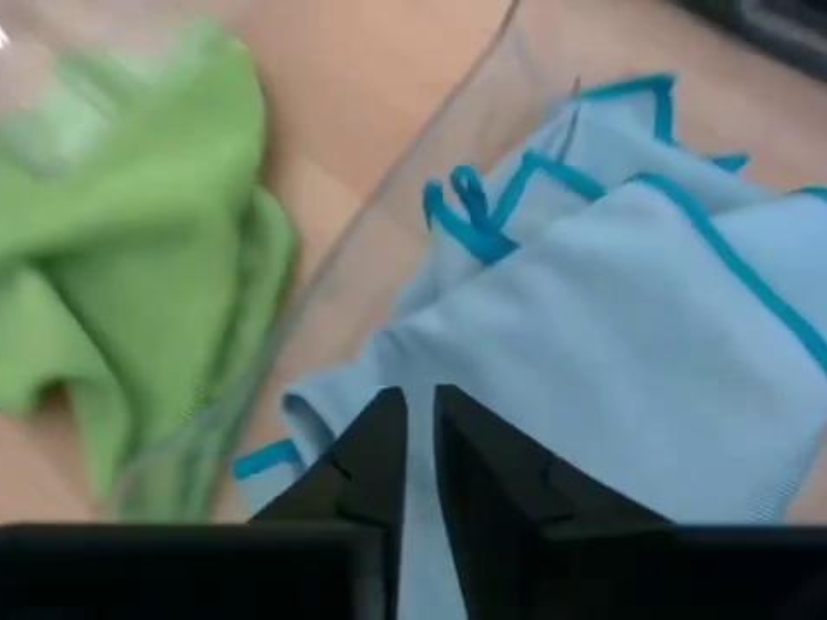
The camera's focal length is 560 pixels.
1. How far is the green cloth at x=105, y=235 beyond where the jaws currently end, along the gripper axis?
13.8 cm.
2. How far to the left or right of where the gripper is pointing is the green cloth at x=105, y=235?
12.0 cm to the left.
